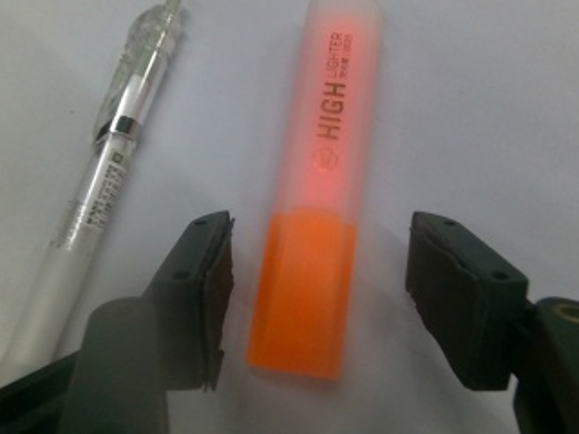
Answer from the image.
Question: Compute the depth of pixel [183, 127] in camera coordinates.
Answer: About 12.8 cm

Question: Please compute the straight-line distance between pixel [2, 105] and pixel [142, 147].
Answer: About 5.2 cm

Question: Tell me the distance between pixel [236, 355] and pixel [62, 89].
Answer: About 10.7 cm

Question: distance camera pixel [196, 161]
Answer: About 12.5 cm

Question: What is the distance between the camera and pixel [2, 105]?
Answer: About 13.1 cm

